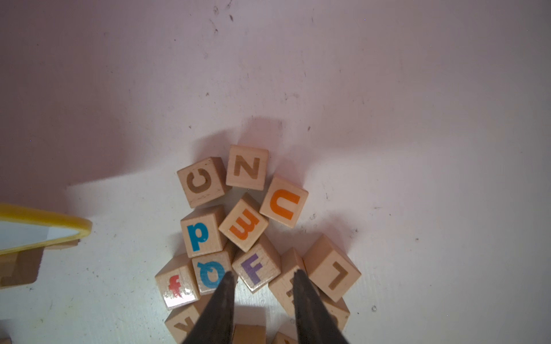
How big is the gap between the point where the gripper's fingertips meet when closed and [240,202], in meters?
0.065

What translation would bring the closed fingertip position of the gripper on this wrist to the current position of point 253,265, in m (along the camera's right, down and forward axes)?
(-0.012, 0.019, 0.058)

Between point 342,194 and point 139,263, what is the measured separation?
203mm

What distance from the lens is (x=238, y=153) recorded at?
14.7cm

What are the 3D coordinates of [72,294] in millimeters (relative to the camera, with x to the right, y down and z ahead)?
(-193, 113, 190)

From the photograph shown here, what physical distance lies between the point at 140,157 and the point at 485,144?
31.3 centimetres

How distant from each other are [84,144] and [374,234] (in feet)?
0.923

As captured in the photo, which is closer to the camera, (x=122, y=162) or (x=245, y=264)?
(x=245, y=264)

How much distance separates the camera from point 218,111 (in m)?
0.175

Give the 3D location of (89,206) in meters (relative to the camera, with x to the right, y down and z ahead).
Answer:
(-0.169, 0.031, 0.183)

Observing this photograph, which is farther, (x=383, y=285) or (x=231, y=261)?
(x=383, y=285)

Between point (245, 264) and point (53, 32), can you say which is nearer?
point (245, 264)

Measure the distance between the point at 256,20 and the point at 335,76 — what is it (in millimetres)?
84

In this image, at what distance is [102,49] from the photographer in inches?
6.89

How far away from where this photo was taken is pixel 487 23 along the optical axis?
165 mm

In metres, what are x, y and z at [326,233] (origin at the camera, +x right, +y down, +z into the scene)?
(0.055, 0.054, 0.179)

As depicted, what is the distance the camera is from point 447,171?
0.174m

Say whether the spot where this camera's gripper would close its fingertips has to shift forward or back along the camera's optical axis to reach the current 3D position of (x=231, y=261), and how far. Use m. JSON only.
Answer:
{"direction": "forward", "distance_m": 0.061}

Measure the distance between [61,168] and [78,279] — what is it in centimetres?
10.2

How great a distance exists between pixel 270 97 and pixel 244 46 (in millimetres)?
48

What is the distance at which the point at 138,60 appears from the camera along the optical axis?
0.175m

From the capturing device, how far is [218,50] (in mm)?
172

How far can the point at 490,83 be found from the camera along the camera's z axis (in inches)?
6.63

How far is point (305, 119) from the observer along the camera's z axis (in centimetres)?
17.4

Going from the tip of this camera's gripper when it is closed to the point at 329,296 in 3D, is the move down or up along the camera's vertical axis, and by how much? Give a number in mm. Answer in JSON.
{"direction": "down", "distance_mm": 41}
